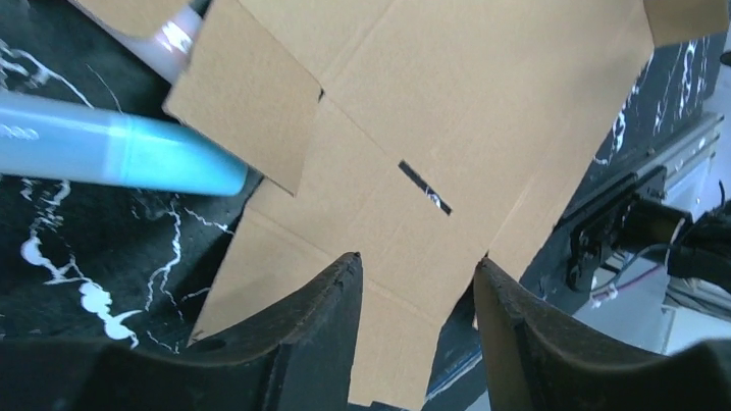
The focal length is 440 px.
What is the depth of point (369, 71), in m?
0.212
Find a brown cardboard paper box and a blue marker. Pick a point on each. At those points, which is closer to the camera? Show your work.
Brown cardboard paper box: pixel (451, 70), depth ≈ 24.7 cm
Blue marker: pixel (66, 142), depth ≈ 12.9 cm
Compare the depths: 12.9 < 24.7
Closer: blue marker
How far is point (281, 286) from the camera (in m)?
0.216
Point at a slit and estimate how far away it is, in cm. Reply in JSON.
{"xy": [411, 173], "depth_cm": 25.2}
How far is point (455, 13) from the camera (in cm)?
23.5
